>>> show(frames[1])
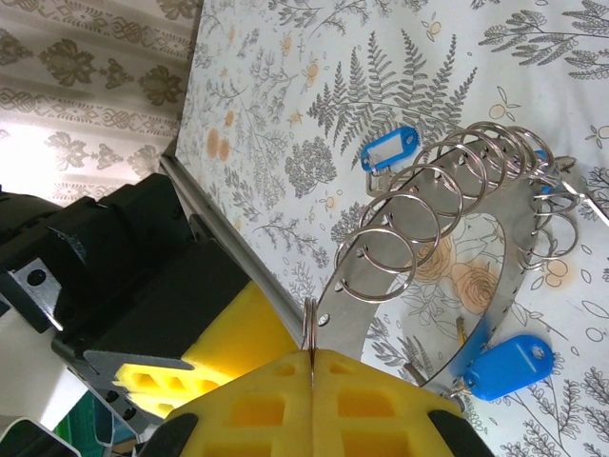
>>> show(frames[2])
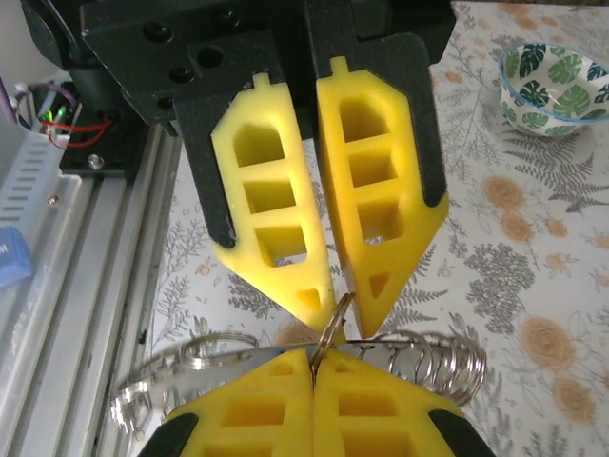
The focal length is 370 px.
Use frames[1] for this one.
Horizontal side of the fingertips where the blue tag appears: right
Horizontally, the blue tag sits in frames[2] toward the left.
